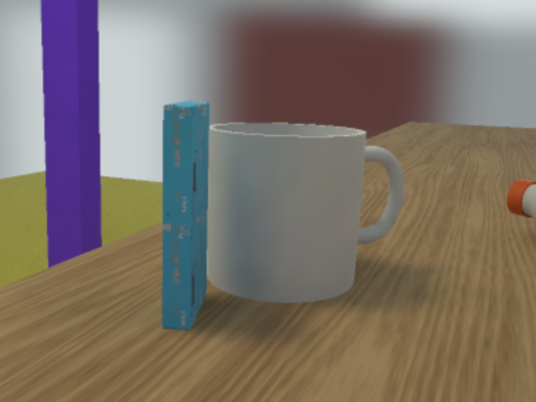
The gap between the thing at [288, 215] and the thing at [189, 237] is 0.9 cm.
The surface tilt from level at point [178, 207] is 90°.
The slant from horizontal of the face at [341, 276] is 87°.
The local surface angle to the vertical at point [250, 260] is 2°.
